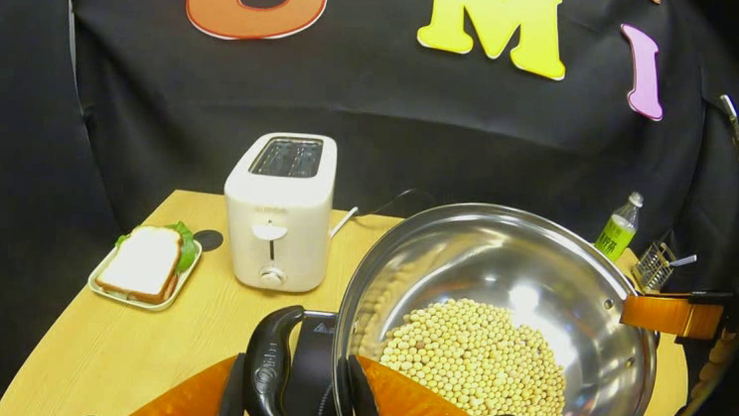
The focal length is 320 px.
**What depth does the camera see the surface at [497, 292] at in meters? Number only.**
0.241

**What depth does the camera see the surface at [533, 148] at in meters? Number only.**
0.607

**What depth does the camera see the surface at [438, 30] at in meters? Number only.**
0.479

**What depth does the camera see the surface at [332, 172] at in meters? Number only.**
0.343

